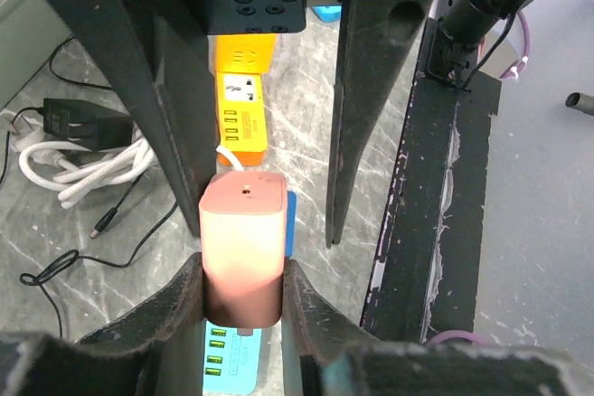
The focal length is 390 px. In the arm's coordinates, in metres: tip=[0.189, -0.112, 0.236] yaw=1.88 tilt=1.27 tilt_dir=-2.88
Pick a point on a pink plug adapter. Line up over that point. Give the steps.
Pink plug adapter: at (242, 205)
Going straight down, the gripper lands at: (250, 257)
Gap right in the image ≈ -0.007 m
Gap up in the image ≈ 0.007 m
Image right, in the arm's axes = (cos(yaw), sin(yaw)) = (cos(1.88), sin(1.88)) = (-0.304, 0.953)
Image up, in the arm's axes = (-sin(yaw), cos(yaw)) = (-0.953, -0.304)
Move = gap right × image right + gap up × image up = -0.007 × (-0.304, 0.953) + 0.007 × (-0.953, -0.304) = (-0.005, -0.009) m
Target = tip + move = (0.189, -0.112) + (-0.005, -0.009) = (0.184, -0.121) m
Distance to move = √((-0.005)² + (-0.009)²) = 0.010 m
Lined up before moving (within 0.02 m)? 0.010 < 0.02, so yes
